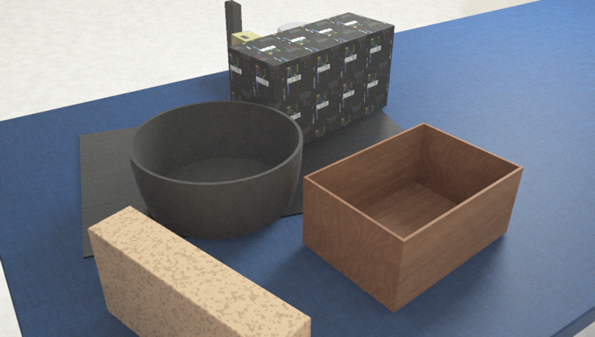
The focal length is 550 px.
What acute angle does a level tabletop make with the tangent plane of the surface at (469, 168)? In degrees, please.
90 deg.
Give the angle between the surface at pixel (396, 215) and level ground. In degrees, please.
0 deg.
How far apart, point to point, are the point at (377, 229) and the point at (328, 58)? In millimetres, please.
325 millimetres.
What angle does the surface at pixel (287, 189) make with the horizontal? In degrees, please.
82 deg.
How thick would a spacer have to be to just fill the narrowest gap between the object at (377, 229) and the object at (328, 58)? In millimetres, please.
158 millimetres.
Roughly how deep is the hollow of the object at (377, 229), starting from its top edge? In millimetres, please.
82 millimetres.
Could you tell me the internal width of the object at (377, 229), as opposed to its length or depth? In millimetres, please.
125 millimetres.
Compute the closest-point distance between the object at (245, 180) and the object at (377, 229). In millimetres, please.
36 millimetres.
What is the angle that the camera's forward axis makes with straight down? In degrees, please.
58 deg.
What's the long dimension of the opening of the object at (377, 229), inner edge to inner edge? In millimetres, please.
181 millimetres.
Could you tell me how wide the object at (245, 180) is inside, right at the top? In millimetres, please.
189 millimetres.
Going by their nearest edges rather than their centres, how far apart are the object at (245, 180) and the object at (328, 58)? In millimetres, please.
8 millimetres.
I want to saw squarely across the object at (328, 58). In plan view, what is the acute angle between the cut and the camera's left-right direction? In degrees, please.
46 deg.
